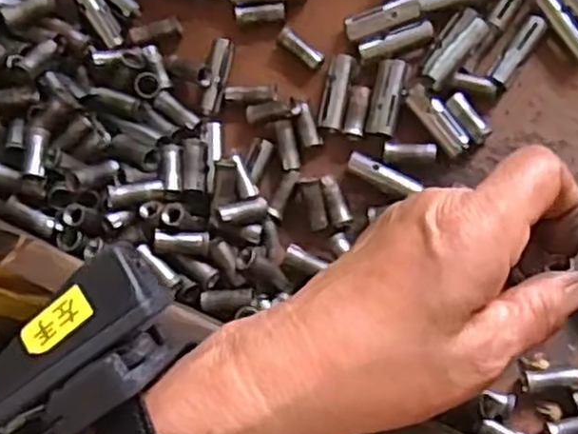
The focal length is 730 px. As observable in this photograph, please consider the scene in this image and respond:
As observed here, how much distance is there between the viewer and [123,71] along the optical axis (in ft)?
1.182

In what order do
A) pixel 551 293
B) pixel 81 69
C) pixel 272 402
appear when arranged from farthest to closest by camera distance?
1. pixel 81 69
2. pixel 551 293
3. pixel 272 402

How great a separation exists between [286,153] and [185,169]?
0.160 feet

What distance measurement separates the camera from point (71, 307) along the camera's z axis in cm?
23.7

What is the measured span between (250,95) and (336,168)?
0.055 meters

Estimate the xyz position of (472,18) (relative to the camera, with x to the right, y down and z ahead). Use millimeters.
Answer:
(87, -93, 345)

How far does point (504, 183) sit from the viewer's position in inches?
9.56

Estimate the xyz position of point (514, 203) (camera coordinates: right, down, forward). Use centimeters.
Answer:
(7.3, -0.4, 23.6)

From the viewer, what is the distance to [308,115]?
356mm

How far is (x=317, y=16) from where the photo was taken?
1.216 feet

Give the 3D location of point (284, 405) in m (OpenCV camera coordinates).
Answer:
(-0.001, 0.059, 0.227)

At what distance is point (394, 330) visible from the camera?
0.744 feet

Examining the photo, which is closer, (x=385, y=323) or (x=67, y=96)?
(x=385, y=323)

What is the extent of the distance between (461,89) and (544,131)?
0.147 feet

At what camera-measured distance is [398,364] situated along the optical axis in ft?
0.746

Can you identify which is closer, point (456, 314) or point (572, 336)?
point (456, 314)

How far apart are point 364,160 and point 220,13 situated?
0.107 metres

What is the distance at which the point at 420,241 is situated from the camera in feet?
0.769

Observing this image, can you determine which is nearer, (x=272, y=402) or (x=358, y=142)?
(x=272, y=402)

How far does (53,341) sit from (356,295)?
9.8 centimetres

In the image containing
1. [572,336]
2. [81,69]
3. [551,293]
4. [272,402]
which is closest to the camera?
[272,402]

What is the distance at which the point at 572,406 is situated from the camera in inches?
12.79

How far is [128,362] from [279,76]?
18.4 cm
